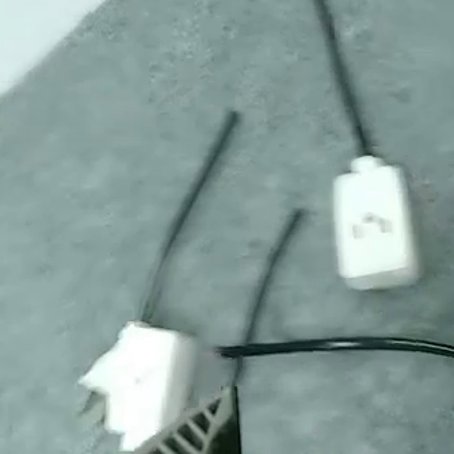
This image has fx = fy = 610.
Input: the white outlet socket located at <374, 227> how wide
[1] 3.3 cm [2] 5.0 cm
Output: 1
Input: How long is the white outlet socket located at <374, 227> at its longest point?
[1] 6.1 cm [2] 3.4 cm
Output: 1
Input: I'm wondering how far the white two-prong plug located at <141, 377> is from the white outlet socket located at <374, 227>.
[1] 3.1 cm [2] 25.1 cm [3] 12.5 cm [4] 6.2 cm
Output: 3
